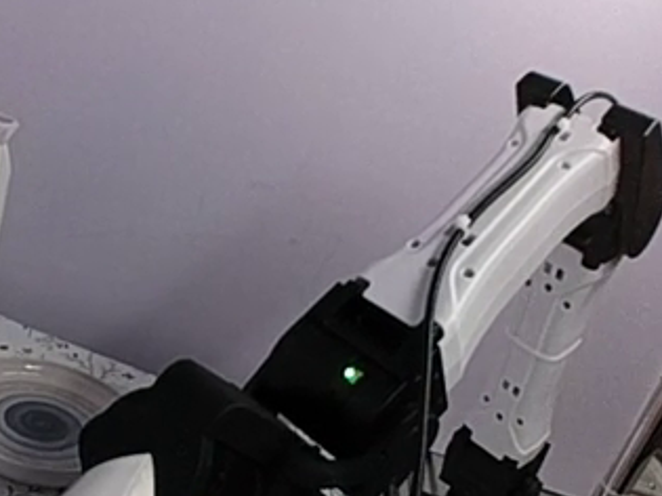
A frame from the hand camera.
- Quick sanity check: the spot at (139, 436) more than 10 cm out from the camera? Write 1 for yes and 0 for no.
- 1
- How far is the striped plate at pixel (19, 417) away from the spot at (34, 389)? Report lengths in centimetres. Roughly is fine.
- Approximately 5 cm
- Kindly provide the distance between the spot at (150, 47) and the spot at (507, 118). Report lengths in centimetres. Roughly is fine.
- Approximately 39 cm
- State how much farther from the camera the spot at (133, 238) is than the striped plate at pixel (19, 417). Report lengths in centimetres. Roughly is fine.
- Approximately 21 cm
